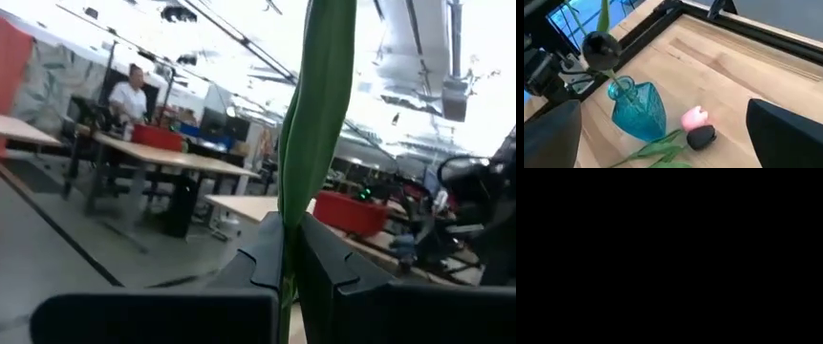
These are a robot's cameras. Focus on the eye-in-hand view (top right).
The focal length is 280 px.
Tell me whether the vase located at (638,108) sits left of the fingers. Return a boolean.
True
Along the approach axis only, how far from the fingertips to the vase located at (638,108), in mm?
284 mm
